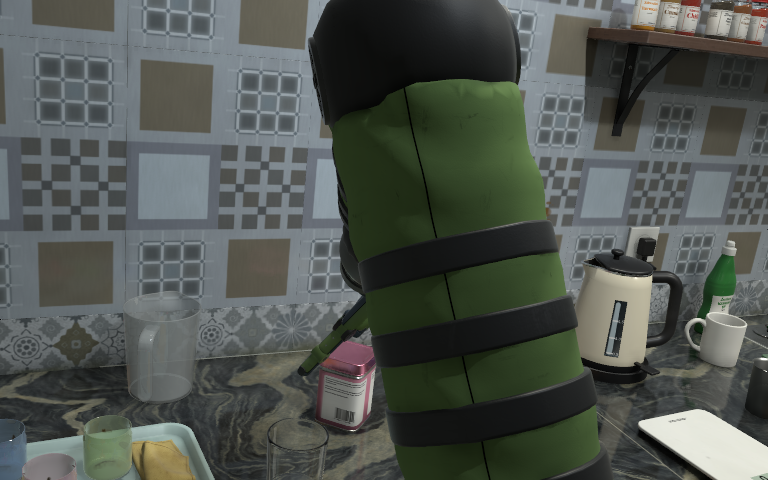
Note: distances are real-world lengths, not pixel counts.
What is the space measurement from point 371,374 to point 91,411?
1.410 ft

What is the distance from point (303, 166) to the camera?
4.216 feet

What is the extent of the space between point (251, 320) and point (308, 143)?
1.111ft

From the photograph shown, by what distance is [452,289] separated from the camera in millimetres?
313

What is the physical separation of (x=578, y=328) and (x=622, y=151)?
0.401 m

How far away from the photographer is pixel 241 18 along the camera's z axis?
1.170 m

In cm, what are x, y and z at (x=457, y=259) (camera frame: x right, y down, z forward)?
(3.1, 0.8, 31.2)

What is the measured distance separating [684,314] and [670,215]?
0.905 ft

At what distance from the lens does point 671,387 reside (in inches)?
55.74

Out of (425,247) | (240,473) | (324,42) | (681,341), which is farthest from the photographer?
(681,341)

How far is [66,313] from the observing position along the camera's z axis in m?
1.200

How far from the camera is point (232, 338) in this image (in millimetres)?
1330

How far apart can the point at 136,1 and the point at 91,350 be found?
1.885ft

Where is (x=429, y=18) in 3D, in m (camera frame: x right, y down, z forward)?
(0.020, -0.098, 0.322)

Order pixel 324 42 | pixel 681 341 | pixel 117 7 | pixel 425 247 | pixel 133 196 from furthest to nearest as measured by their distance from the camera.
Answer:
1. pixel 681 341
2. pixel 133 196
3. pixel 117 7
4. pixel 324 42
5. pixel 425 247

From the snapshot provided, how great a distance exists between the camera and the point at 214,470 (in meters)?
1.004

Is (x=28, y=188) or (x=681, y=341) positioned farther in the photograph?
(x=681, y=341)

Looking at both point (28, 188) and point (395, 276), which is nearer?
point (395, 276)

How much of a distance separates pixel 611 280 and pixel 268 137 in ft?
2.260

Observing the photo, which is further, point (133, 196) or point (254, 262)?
point (254, 262)

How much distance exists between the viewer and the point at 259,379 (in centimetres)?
126.8

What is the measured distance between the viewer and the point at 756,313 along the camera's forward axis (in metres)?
1.886

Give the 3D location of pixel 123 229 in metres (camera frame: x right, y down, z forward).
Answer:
(-0.426, -0.017, 1.196)
